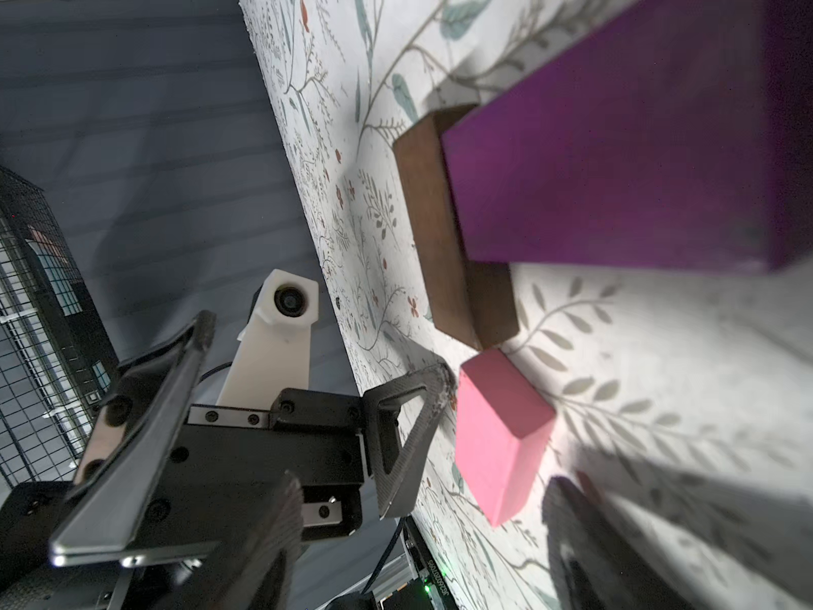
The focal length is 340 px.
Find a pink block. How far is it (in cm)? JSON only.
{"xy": [505, 418], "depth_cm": 9.4}
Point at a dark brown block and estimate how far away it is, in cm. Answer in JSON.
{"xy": [471, 291], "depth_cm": 9.2}
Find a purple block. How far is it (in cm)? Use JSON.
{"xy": [664, 151], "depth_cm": 3.8}
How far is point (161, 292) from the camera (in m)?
0.503
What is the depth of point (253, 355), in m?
0.188
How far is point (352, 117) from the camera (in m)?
0.181
